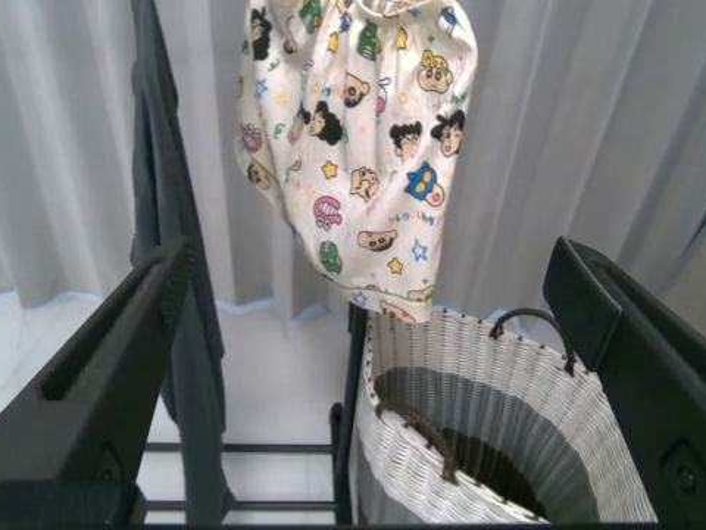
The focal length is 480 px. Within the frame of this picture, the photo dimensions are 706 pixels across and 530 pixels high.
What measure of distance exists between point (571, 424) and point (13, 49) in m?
1.484

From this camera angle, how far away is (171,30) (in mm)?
1110

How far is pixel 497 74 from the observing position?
1242 mm

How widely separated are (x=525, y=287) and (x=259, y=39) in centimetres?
130.7

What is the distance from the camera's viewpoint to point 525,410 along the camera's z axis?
0.920m

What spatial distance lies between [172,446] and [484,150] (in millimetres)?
1126

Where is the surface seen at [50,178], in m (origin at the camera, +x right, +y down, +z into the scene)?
(-0.877, -0.250, 1.331)

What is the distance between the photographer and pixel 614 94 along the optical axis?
131.7 cm

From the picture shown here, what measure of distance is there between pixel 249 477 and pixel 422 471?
0.553 m

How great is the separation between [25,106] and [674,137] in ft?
5.879

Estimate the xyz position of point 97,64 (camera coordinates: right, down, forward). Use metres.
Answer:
(-0.639, -0.502, 1.152)

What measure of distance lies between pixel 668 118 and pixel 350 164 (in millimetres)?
1179

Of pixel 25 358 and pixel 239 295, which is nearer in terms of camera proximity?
pixel 25 358

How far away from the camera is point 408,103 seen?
541 millimetres

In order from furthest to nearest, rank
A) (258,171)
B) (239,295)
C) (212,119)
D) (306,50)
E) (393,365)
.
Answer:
(239,295) > (212,119) > (393,365) > (258,171) > (306,50)

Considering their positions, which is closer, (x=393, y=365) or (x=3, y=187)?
(x=393, y=365)

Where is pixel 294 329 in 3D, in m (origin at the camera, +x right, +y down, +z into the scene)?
(-0.185, 0.200, 1.485)

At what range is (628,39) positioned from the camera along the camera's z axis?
1.240m

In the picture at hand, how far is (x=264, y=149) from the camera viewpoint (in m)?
0.776

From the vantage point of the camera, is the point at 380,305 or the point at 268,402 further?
the point at 268,402

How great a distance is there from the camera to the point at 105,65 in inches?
45.31

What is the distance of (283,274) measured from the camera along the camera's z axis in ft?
4.834

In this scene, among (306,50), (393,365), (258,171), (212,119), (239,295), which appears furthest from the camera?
(239,295)
